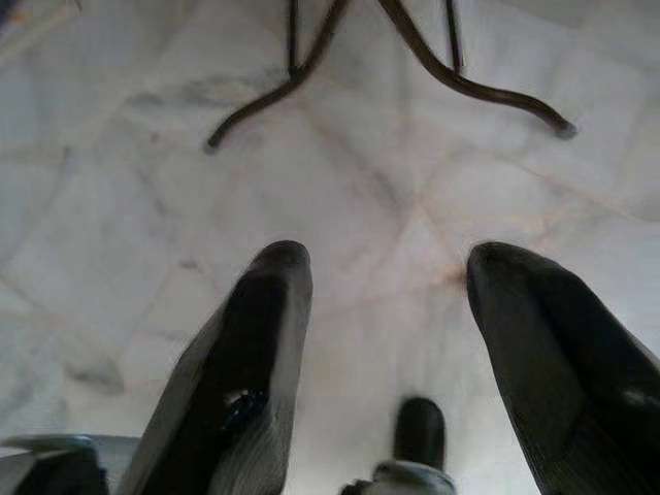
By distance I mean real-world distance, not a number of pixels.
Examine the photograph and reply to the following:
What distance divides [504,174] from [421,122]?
17.6 centimetres

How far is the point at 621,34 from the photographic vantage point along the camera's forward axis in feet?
2.628

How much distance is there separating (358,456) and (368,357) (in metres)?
0.143

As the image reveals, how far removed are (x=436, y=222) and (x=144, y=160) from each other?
58.4 cm

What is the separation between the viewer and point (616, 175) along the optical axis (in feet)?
2.161

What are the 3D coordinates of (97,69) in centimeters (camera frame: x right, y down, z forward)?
(-50.2, -37.3, 88.3)

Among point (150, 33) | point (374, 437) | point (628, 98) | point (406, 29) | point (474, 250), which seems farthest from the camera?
point (150, 33)

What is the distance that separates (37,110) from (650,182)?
3.870 feet

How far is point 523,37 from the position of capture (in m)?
0.811

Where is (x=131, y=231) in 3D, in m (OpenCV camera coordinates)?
(-0.387, -0.021, 0.800)

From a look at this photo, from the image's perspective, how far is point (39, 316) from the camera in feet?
2.596

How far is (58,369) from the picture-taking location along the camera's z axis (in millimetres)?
737

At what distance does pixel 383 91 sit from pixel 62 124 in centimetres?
67.7

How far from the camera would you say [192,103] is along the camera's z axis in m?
0.837

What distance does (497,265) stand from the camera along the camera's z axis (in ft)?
0.286

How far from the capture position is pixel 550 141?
696mm

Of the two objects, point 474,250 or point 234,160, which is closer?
point 474,250

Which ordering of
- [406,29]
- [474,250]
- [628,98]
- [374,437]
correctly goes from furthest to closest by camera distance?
[628,98] > [374,437] > [406,29] > [474,250]

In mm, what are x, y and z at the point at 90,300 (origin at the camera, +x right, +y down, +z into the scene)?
(-457, 111, 779)

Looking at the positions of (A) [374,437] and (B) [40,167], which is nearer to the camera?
(A) [374,437]

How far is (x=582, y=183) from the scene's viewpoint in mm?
661

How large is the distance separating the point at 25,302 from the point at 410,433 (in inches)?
30.15
